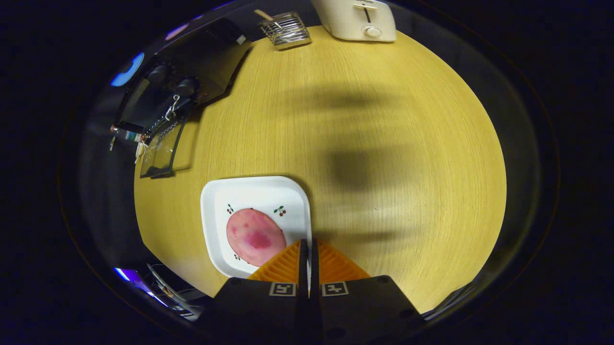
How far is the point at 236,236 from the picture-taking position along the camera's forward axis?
0.170 m

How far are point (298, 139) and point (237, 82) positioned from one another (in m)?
0.186

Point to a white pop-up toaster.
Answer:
(357, 19)

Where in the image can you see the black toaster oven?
(192, 62)

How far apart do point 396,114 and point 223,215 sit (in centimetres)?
25.4

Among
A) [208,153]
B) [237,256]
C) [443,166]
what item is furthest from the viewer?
[208,153]

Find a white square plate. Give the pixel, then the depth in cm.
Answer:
(254, 191), 17.3 cm

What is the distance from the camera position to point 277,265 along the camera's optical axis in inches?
3.79

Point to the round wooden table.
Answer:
[384, 120]

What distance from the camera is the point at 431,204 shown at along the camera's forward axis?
0.126 meters

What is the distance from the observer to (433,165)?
12.7 centimetres

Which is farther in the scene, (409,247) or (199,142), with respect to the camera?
(199,142)

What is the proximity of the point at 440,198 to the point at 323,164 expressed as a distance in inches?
5.32

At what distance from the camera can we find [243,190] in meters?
0.177

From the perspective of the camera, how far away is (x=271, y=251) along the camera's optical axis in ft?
0.515

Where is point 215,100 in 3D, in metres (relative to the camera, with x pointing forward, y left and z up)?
(0.210, 0.173, 0.161)

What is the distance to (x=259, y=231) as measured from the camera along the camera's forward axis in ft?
0.536

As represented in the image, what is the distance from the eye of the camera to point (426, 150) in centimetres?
12.9

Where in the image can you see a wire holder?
(285, 29)

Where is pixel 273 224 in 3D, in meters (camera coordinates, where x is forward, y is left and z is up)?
(0.163, 0.041, -0.058)

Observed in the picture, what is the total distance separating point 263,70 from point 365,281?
313mm

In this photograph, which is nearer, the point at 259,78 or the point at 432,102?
the point at 432,102
